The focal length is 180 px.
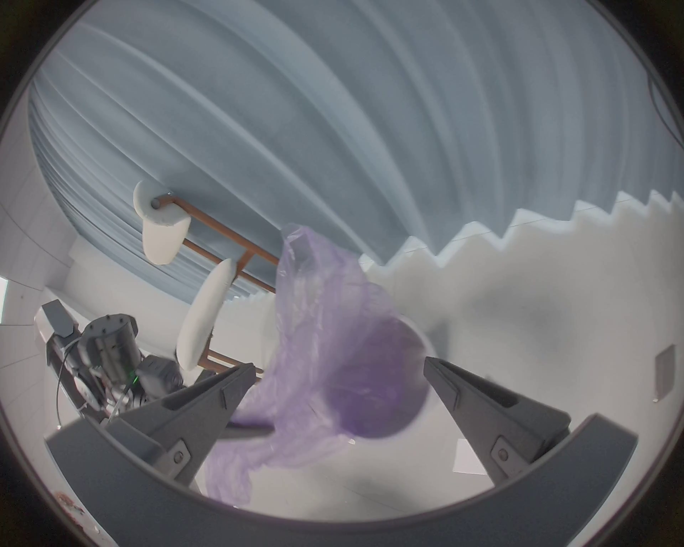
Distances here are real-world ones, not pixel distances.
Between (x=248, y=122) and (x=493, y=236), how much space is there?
0.675 m

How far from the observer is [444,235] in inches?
18.72

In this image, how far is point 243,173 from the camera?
414 millimetres

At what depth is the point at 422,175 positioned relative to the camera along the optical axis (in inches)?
13.39

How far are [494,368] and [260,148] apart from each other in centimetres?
67.9

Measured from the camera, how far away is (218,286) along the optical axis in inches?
17.65

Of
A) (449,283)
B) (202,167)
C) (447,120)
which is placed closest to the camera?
(447,120)

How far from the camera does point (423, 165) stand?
326 mm

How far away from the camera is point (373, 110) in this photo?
23.8 centimetres

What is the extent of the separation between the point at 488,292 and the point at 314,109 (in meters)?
0.588

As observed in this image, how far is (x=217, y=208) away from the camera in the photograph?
0.532m

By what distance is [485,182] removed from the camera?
316 millimetres

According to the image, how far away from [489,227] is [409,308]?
1.136 feet

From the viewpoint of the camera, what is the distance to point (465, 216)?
44.4 centimetres

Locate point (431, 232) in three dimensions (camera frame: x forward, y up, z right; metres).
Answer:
(0.464, 0.113, 0.244)

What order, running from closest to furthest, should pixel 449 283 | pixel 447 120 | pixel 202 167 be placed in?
1. pixel 447 120
2. pixel 202 167
3. pixel 449 283

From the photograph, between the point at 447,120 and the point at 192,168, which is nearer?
the point at 447,120

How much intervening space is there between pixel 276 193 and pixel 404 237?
41.6cm

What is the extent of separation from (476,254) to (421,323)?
0.259 metres

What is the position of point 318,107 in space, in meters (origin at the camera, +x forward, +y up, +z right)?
(0.291, 0.335, -0.045)

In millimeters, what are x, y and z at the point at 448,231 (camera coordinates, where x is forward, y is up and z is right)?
(465, 120, 300)

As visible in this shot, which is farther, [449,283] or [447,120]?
[449,283]

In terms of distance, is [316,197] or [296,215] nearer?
[316,197]
